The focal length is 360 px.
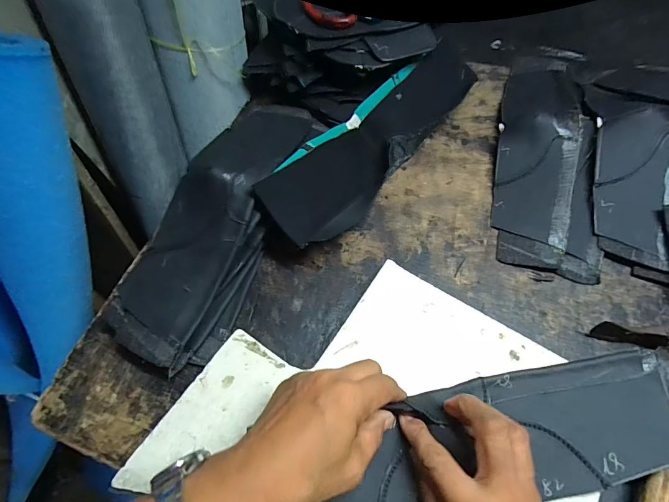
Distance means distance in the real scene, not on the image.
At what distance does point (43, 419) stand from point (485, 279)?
1.405 ft

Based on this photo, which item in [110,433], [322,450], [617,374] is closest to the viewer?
[322,450]

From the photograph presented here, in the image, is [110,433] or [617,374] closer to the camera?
[617,374]

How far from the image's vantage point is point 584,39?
509 millimetres

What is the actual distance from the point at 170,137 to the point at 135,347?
1.053 ft

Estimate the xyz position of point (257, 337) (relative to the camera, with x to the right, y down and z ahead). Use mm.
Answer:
(-73, 82, 339)

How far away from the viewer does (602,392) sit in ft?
0.894

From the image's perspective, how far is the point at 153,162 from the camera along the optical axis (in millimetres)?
511

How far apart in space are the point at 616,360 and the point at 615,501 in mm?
103

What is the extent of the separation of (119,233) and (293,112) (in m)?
0.349

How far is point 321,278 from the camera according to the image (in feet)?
1.203

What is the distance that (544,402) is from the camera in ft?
0.903

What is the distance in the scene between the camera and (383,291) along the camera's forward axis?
0.336m

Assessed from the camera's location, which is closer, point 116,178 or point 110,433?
point 110,433

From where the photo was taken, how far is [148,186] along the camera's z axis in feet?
1.729

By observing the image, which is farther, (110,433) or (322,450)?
(110,433)

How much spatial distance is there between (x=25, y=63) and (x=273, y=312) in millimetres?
321

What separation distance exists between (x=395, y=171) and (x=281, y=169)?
0.153 meters

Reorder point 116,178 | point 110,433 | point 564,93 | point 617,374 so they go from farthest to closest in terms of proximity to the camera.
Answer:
point 116,178 > point 564,93 > point 110,433 > point 617,374

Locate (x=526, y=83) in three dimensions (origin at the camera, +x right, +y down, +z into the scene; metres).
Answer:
(0.261, -0.227, 0.482)

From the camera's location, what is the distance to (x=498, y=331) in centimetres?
31.2

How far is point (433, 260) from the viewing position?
37.4 cm

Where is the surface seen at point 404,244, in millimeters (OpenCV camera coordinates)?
(76, -7, 385)
